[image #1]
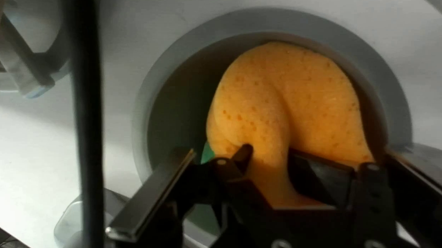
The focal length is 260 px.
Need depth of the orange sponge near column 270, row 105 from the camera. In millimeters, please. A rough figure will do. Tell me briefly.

Maybe 129 mm.

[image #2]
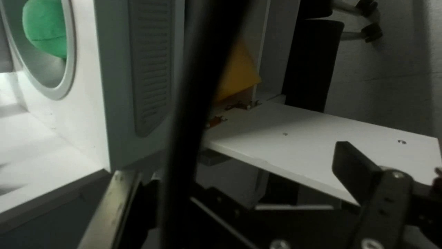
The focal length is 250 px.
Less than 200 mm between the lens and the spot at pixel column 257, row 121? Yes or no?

No

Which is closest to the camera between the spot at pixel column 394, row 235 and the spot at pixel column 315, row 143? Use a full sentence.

It looks like the spot at pixel column 394, row 235 is nearer.

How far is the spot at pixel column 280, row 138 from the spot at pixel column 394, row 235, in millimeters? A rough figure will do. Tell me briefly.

Just about 245 mm.

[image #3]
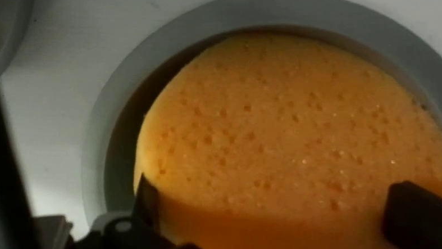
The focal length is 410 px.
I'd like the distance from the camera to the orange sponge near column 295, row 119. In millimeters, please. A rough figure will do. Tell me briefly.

Its depth is about 146 mm.

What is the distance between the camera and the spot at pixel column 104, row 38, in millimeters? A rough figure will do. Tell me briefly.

Looks like 164 mm.

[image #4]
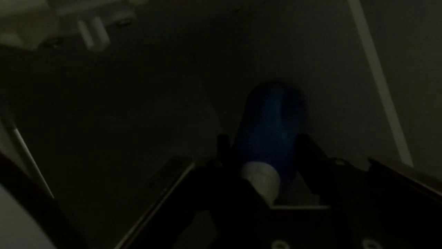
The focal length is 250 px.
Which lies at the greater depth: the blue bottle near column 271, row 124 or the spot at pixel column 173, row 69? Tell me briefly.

The spot at pixel column 173, row 69, I'd say.

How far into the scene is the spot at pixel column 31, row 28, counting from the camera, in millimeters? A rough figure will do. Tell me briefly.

I'd say 93 mm.

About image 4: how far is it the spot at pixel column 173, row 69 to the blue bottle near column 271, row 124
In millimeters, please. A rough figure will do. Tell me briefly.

About 254 mm.

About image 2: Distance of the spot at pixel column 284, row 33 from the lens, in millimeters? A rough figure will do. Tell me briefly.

I'd say 467 mm.

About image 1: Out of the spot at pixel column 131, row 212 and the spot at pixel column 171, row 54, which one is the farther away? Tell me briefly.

My answer is the spot at pixel column 171, row 54.

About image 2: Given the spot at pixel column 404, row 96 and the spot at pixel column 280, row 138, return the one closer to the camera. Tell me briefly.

The spot at pixel column 280, row 138 is closest.

